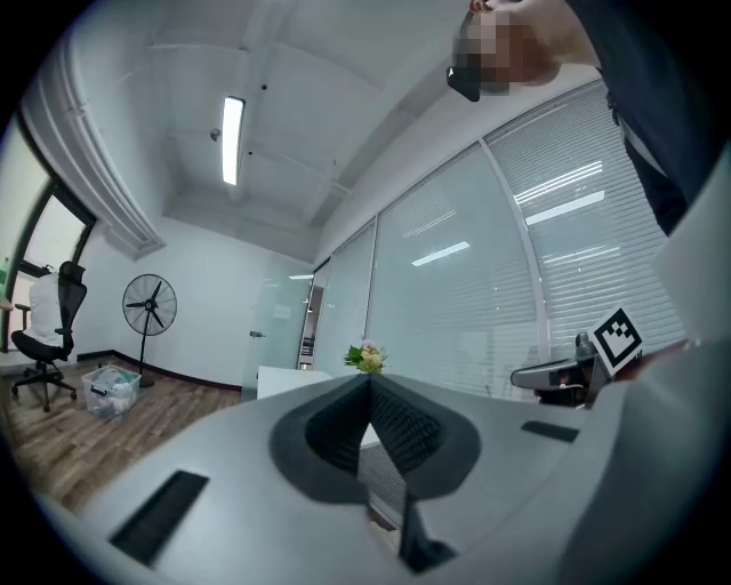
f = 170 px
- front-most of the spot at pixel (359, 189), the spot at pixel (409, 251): spot at pixel (409, 251)
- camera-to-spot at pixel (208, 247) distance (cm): 215
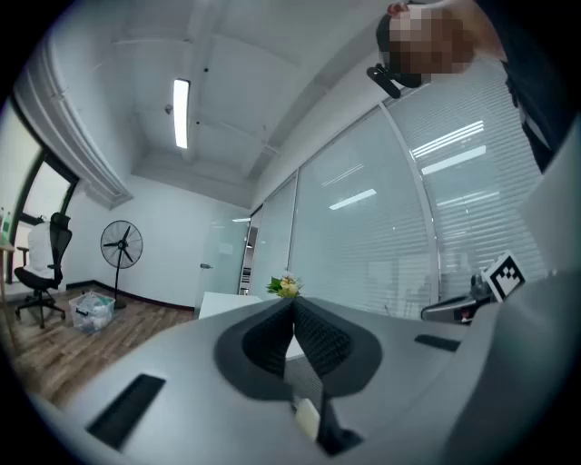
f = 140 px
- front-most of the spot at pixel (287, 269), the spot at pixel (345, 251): spot at pixel (345, 251)
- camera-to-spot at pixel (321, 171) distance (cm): 120
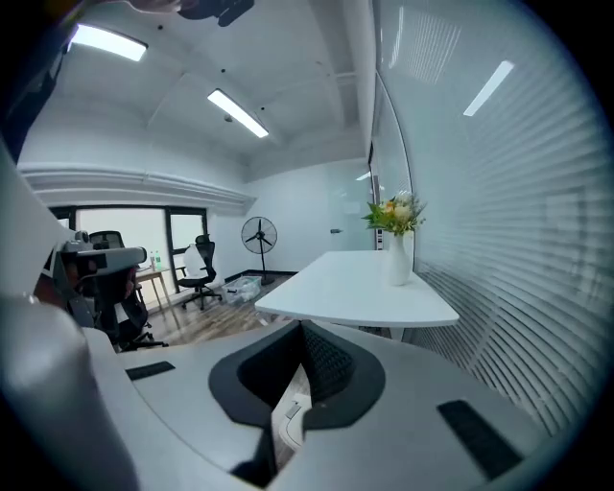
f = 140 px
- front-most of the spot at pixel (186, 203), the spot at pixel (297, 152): spot at pixel (186, 203)
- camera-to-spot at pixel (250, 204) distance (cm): 343
